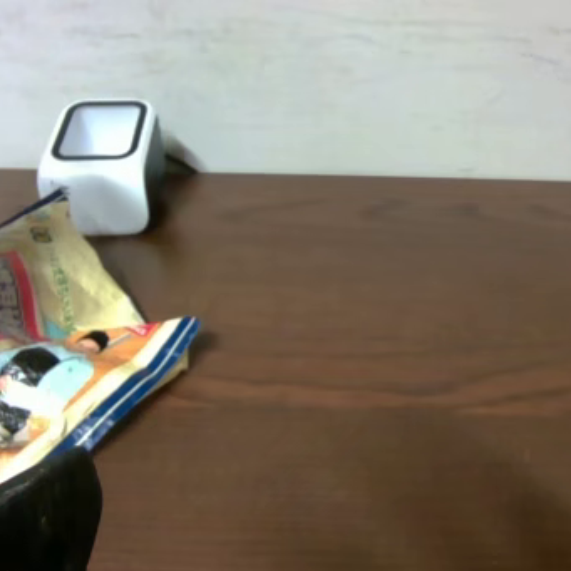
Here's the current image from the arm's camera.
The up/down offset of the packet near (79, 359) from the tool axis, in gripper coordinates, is 0.076 metres down.
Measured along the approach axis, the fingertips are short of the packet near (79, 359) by 0.174 metres.
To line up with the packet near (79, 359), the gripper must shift left.
